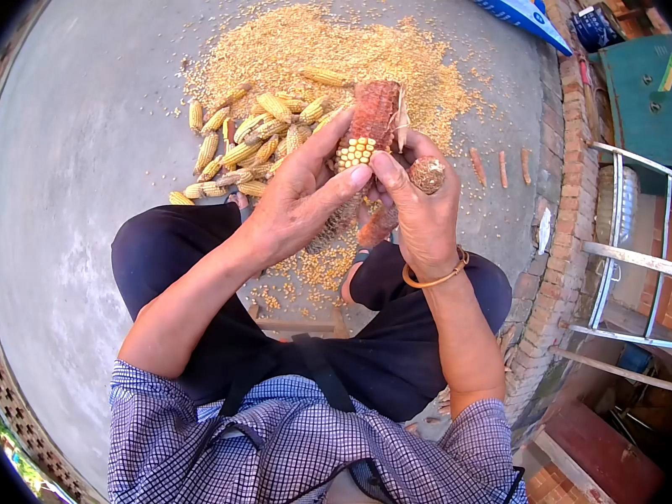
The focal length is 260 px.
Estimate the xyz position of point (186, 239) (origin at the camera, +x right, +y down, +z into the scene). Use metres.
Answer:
(-0.175, -0.014, 0.266)

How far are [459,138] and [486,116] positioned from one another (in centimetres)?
17.2

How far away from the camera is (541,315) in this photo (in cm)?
84.3

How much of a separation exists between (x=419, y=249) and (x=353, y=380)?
10.46 inches

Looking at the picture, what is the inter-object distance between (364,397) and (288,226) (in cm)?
31.4

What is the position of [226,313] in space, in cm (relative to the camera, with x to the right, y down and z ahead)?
(-17.8, 9.9, 38.5)

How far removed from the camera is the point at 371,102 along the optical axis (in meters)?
0.178

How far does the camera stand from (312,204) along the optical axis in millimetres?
184

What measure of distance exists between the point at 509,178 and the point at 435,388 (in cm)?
78.3

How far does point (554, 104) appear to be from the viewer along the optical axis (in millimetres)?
724

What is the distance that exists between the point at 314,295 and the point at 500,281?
0.556 metres

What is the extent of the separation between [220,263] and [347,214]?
115mm

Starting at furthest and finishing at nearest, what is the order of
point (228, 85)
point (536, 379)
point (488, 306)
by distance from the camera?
point (536, 379) → point (228, 85) → point (488, 306)

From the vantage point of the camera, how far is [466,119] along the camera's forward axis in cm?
70.9

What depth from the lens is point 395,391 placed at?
1.158ft

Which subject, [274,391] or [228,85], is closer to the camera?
[274,391]

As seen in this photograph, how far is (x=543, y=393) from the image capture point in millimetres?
926

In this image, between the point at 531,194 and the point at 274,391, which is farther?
the point at 531,194

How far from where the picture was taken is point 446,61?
0.671m

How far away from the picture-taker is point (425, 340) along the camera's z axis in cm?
35.1

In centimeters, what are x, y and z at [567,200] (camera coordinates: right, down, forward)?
(101.2, -22.4, 77.6)

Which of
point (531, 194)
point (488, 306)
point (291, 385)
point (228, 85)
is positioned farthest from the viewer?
point (531, 194)
